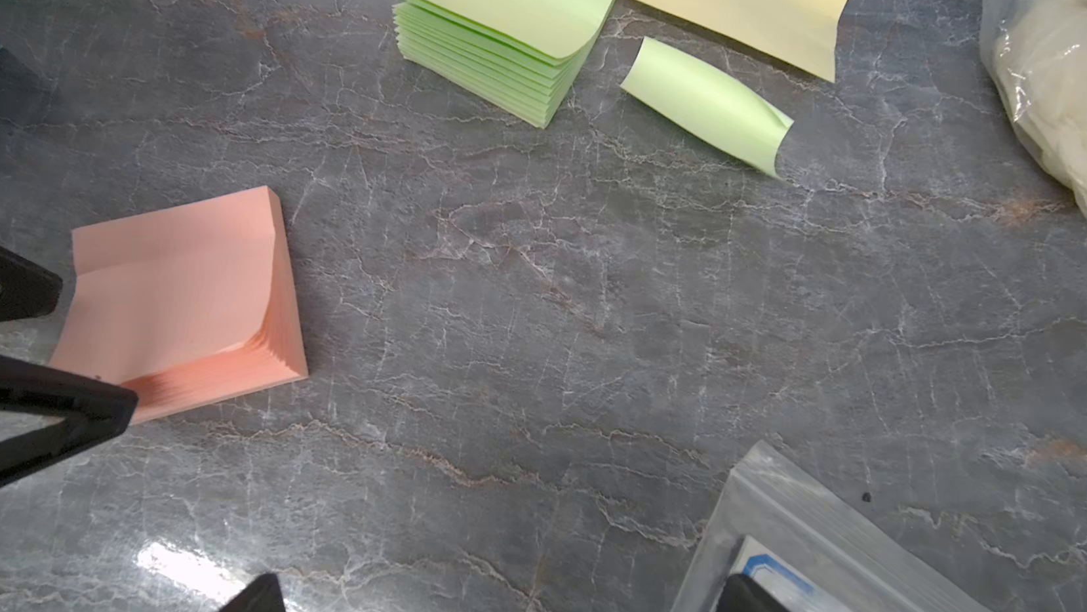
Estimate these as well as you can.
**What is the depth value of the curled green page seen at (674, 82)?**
208 millimeters.

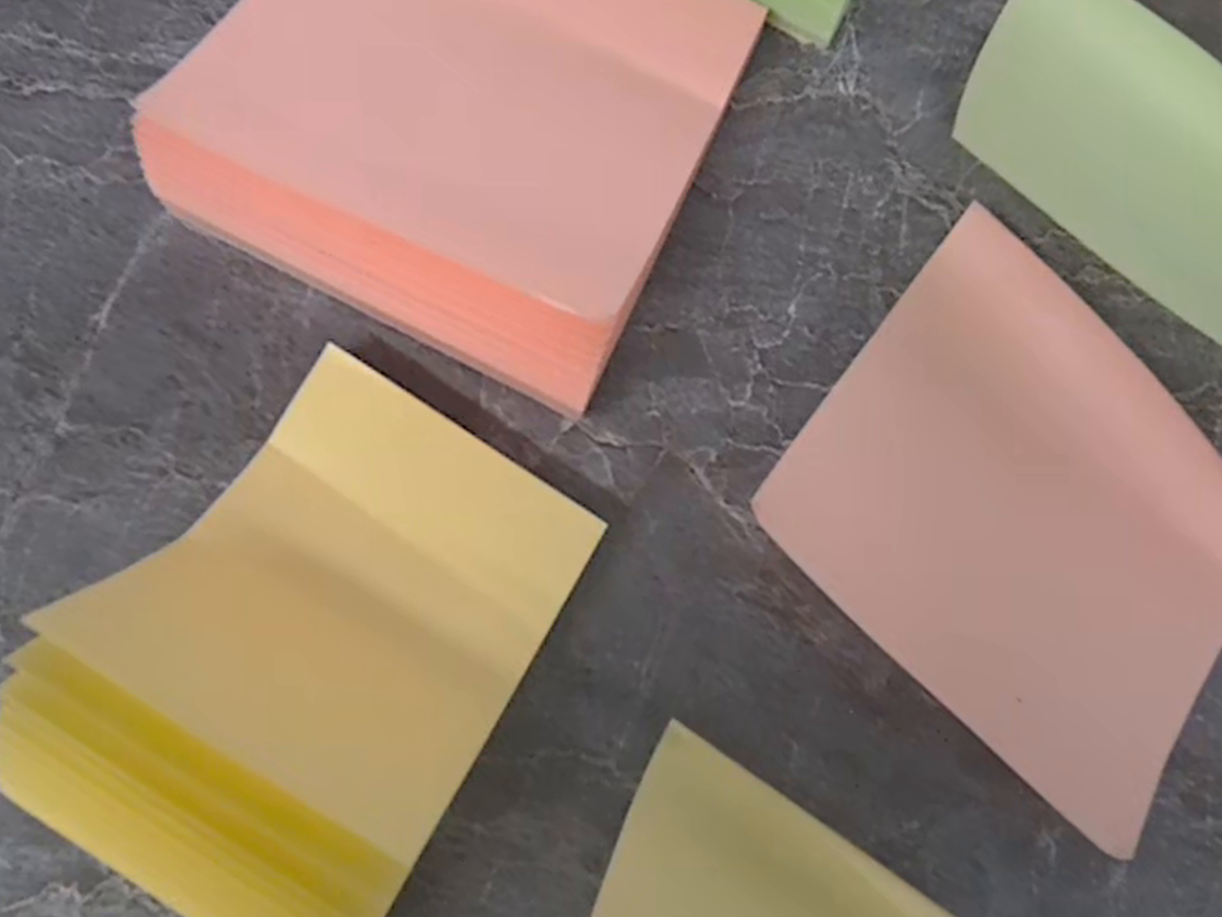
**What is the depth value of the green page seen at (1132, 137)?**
228 millimeters.

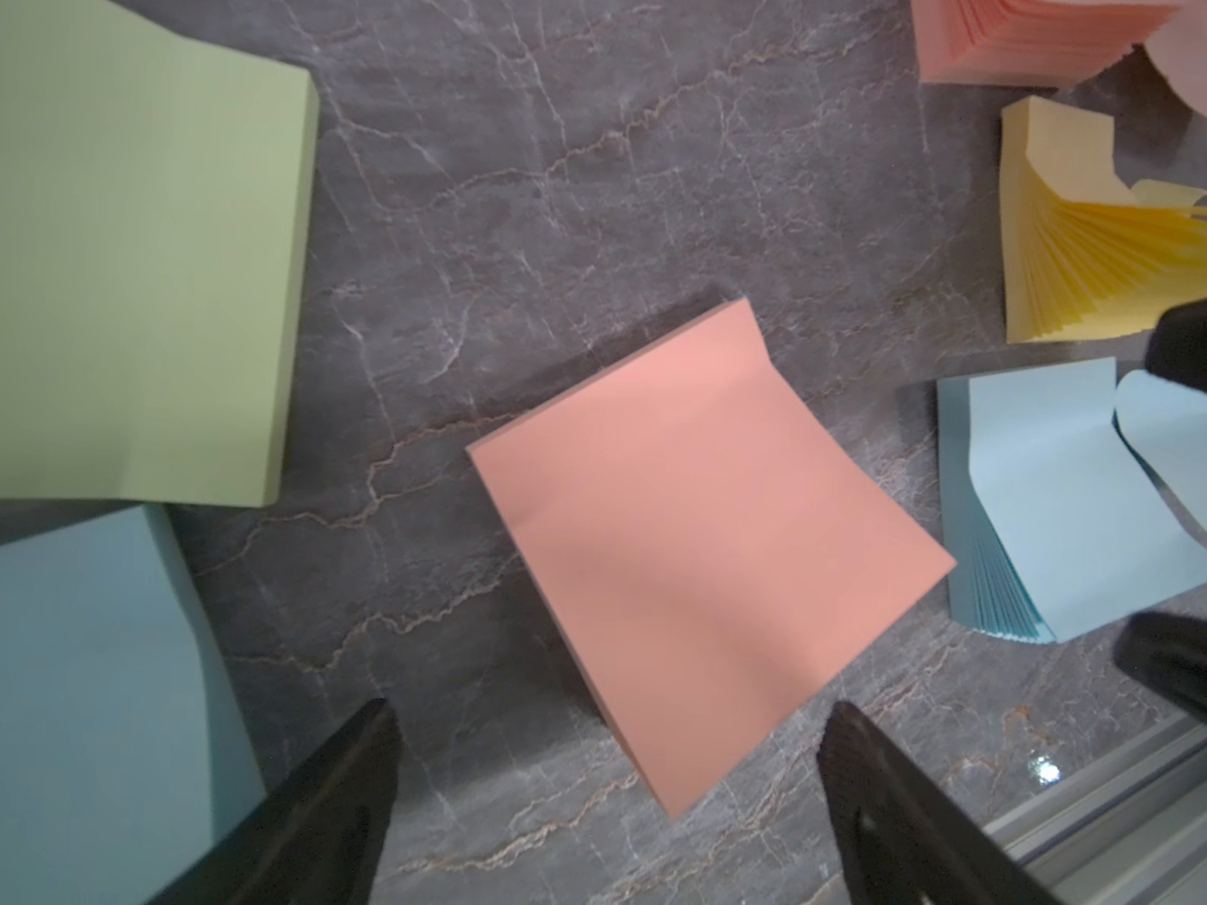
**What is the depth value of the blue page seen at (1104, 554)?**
160 millimeters.

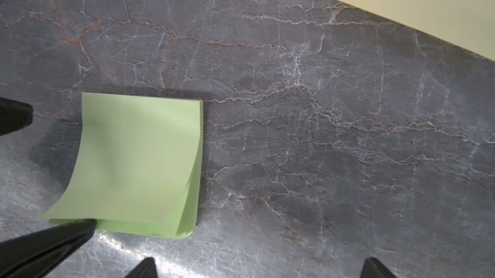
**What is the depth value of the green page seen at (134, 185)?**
153 millimeters.

